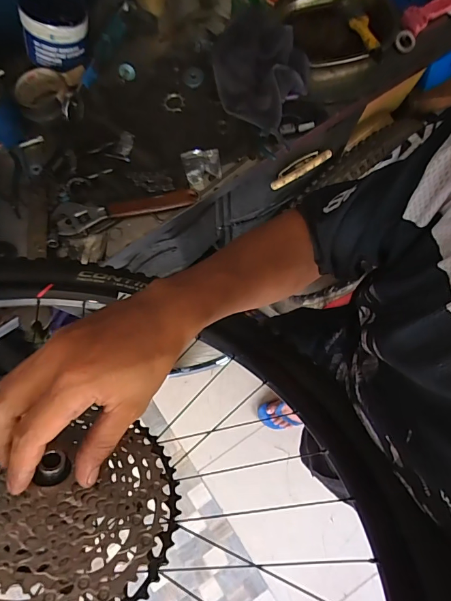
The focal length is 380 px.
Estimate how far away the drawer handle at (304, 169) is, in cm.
76.8
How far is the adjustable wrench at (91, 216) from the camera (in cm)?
63.3
